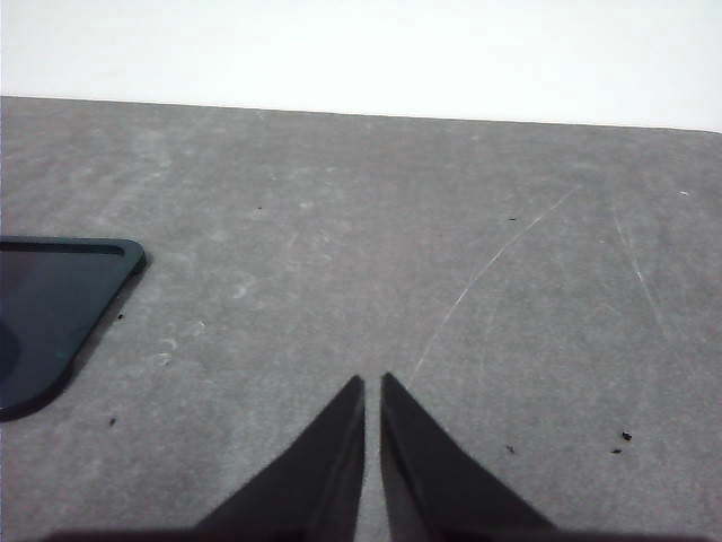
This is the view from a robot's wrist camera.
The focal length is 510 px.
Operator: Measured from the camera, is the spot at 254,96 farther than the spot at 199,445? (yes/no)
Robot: yes
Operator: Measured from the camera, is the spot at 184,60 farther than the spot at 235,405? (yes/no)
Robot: yes
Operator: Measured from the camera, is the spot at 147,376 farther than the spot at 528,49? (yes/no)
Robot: no
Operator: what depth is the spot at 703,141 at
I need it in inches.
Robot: The spot at 703,141 sits about 26.4 inches away.
